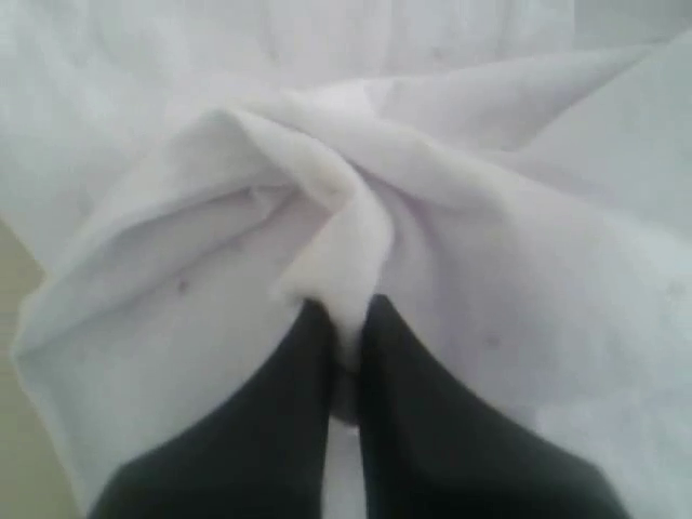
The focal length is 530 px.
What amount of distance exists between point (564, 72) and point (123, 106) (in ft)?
0.433

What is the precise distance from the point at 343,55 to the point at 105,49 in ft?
0.225

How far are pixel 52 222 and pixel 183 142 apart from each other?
0.139 ft

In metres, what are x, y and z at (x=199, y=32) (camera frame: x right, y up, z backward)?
(-0.043, 0.060, -0.158)

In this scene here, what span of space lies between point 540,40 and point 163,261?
130 mm

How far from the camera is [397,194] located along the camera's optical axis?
15.7cm

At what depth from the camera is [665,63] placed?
0.549ft

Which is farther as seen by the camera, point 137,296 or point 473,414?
point 137,296

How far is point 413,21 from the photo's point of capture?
0.162 meters

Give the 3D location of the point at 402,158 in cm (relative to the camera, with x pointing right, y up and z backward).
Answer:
(1.7, 2.2, -15.2)

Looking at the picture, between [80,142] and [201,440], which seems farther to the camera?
[80,142]

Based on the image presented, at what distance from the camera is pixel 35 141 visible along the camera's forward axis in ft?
0.491

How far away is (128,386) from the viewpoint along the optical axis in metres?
0.150

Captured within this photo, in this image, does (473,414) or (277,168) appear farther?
(277,168)

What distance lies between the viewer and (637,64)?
0.552 ft

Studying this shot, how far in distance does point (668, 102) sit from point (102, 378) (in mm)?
188

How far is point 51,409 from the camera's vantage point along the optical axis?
0.149m

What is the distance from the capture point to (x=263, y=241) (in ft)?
0.510

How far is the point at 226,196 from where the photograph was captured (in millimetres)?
153

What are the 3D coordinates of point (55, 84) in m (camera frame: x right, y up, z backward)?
(-0.081, 0.043, -0.152)
